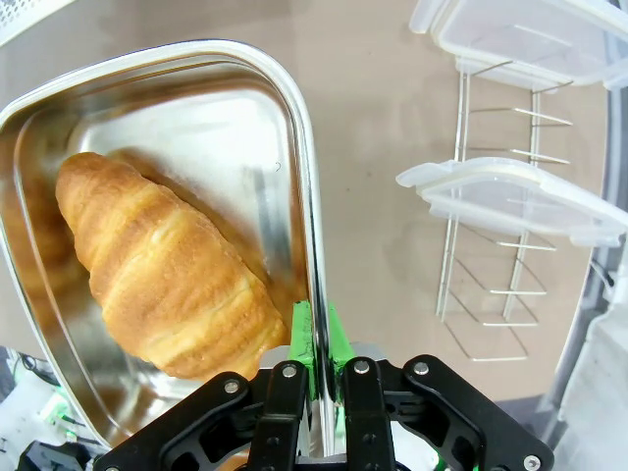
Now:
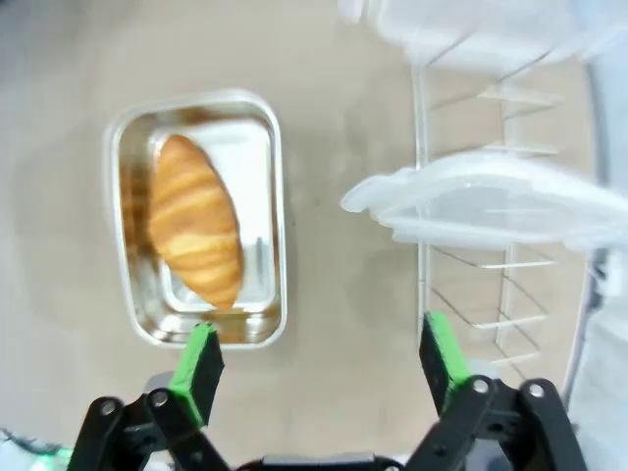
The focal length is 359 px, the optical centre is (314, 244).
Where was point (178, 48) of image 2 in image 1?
[266, 29]
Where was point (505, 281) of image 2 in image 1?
[517, 262]
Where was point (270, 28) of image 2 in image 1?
[348, 25]
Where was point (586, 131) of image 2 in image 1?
[601, 146]
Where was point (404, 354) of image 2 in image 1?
[425, 311]
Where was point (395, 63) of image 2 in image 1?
[449, 68]
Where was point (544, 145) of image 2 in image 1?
[562, 153]
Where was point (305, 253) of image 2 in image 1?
[357, 215]
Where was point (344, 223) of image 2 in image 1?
[392, 194]
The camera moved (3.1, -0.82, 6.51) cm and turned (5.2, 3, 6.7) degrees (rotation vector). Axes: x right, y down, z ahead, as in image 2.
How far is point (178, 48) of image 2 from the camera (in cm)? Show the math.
Same point in image 1: (266, 29)
Lens distortion: too large to triangulate
Depth by eye ≈ 26.4 cm
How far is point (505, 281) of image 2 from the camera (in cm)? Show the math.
Same point in image 1: (517, 262)
Lens distortion: too large to triangulate
Depth by eye ≈ 32.0 cm
